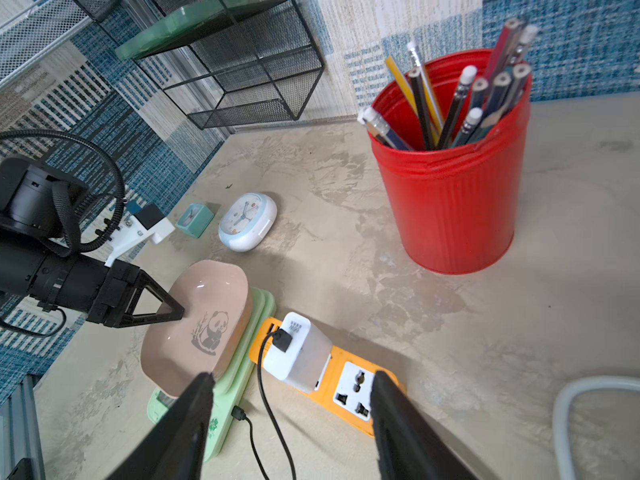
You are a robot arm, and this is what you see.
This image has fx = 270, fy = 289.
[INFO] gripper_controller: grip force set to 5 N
Input: In three-dimensional space, how far apart are the white clock at column 247, row 223 and point column 156, row 26? A rough figure will do.
Output: 30 centimeters
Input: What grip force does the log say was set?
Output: The log says the grip force was set to 5 N.
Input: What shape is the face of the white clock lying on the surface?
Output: Round
Input: What depth would a depth sensor at the camera report for point column 509, row 221? A rough figure will do.
Output: 26 centimeters
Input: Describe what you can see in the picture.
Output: A robot arm reaches over a pinkish dish on a stone-like surface, with a red container of pencils and pens, an orange power strip, a white round-faced clock and a wire rack nearby.
Input: Along the viewing direction, how far away is point column 147, row 160? A rough figure will do.
Output: 64 centimeters
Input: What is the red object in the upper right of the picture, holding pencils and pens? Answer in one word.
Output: Bucket
